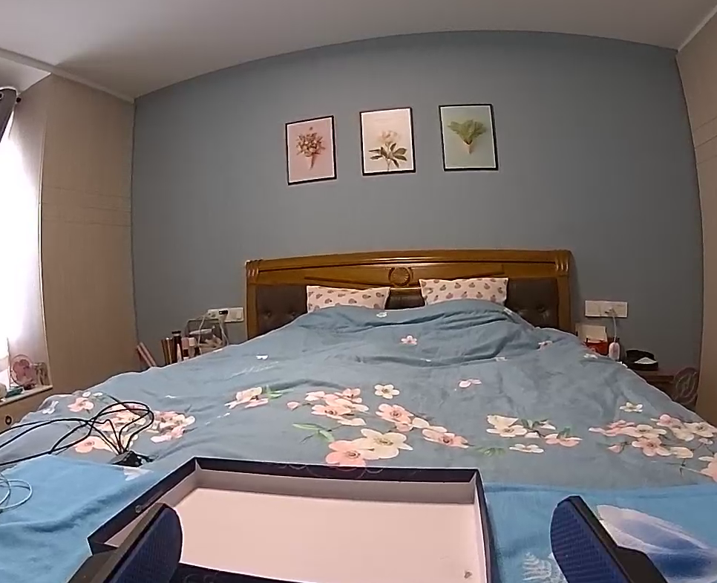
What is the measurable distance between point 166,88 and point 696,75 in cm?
338.6

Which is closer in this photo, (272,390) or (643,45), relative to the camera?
(272,390)

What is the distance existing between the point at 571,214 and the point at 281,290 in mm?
1675

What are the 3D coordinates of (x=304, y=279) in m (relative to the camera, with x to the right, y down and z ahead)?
(-0.300, -0.069, 2.551)

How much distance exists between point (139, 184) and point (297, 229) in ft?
4.232

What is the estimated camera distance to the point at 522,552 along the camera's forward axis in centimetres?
29.4

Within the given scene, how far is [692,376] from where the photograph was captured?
2.104 meters

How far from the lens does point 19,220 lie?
217.5cm

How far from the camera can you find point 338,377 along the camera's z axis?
111.3 centimetres

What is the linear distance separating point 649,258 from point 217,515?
2.560 m

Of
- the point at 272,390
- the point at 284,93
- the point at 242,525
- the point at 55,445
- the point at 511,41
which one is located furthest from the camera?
the point at 284,93

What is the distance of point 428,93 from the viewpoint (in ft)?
8.050

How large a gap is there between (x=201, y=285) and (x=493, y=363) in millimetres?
2007

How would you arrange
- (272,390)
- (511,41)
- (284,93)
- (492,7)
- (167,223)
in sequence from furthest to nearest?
(167,223) → (284,93) → (511,41) → (492,7) → (272,390)

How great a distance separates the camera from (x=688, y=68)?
195.2 cm

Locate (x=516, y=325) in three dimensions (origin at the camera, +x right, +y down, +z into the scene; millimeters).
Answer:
(714, 138, 1973)

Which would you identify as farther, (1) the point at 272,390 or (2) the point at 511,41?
(2) the point at 511,41

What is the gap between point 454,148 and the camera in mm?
2430

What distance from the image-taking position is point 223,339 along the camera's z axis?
272.3 centimetres

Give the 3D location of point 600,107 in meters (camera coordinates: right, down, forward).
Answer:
(1.361, -1.129, 2.222)

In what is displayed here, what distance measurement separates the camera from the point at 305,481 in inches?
16.53

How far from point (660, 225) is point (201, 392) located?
2445 mm

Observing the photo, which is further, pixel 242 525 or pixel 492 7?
pixel 492 7
